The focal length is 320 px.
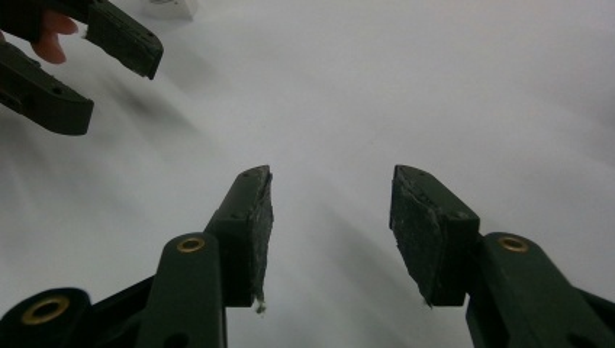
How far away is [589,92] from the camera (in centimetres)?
16.4

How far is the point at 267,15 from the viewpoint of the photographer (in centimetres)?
24.9

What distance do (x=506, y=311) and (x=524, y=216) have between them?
0.092 m

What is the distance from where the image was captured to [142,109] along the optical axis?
0.664 ft

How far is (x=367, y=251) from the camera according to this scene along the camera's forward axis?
13.1 cm

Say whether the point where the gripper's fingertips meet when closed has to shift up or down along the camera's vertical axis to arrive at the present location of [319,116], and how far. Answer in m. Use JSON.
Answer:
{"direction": "up", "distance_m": 0.039}

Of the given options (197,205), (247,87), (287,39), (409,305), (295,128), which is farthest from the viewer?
(287,39)

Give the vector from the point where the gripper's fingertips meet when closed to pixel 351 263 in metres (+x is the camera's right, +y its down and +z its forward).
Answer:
(0.009, 0.030, 0.017)

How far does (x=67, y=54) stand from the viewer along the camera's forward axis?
254mm

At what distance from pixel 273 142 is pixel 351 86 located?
0.198ft

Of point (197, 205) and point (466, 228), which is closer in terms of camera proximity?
point (466, 228)

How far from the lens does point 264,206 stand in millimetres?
86

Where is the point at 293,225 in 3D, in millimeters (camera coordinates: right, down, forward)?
(-6, 23, 142)

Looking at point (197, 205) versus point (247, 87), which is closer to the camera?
point (197, 205)

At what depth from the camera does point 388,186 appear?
0.147 m

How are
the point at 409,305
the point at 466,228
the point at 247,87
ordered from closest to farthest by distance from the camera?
the point at 466,228 → the point at 409,305 → the point at 247,87

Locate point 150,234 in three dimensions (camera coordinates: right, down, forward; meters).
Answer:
(-0.074, 0.029, 0.149)

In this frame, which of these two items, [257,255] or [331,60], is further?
[331,60]

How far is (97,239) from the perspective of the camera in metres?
0.151

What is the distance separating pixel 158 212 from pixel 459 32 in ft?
0.696

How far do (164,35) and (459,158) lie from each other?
0.237 metres

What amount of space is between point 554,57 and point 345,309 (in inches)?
7.34

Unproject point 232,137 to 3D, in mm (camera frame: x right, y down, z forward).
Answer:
(-42, -21, 178)

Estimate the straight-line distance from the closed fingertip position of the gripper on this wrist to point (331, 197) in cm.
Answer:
3.6

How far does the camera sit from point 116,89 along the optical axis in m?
0.219

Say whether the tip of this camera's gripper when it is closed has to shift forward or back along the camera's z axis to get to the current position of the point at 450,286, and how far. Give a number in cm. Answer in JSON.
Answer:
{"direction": "back", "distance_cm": 3.8}

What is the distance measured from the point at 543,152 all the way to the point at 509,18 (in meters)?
0.115
